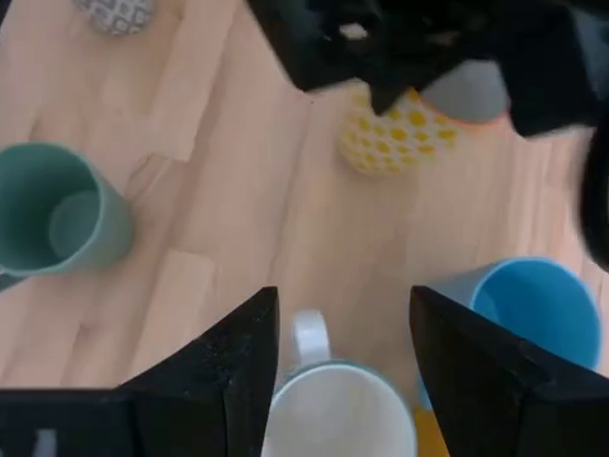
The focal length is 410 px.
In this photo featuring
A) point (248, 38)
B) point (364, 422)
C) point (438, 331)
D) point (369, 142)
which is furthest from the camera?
point (248, 38)

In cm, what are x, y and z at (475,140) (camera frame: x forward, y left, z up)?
(36.0, -15.1, 7.8)

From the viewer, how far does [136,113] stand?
37.5 cm

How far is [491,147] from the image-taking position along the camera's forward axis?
0.36 metres

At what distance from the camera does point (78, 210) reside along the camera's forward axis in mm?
350

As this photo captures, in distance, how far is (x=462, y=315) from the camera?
0.282 ft

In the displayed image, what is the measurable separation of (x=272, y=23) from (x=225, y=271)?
256 mm

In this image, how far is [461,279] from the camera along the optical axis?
0.28 m

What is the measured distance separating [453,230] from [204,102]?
25.2 centimetres

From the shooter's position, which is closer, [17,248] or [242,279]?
[17,248]

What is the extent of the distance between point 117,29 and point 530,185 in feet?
1.38

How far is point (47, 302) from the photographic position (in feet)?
1.12

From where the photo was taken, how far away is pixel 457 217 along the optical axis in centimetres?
34.7

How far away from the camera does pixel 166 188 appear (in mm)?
367

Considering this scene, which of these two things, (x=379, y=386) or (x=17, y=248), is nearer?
(x=379, y=386)

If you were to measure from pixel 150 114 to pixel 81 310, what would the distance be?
181mm

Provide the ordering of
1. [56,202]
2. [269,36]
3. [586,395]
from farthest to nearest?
[56,202] → [269,36] → [586,395]

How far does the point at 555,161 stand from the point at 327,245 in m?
0.27

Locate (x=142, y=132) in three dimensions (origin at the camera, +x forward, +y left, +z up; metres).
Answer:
(0.373, 0.146, 0.087)

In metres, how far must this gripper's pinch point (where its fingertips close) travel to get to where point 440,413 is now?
0.04

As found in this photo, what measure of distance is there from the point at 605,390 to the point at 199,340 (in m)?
0.06

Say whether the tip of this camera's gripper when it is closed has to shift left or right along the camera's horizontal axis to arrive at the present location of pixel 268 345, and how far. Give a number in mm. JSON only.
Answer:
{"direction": "left", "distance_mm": 19}

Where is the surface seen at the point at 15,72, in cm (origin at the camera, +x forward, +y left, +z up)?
(36.8, 25.9, 13.9)

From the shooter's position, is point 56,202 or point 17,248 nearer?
point 17,248

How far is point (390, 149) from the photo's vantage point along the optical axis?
0.26 m

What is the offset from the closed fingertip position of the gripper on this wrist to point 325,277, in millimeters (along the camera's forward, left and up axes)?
(217, -5, -20)

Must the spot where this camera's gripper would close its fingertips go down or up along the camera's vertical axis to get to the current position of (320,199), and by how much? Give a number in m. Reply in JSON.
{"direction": "up", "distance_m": 0.042}
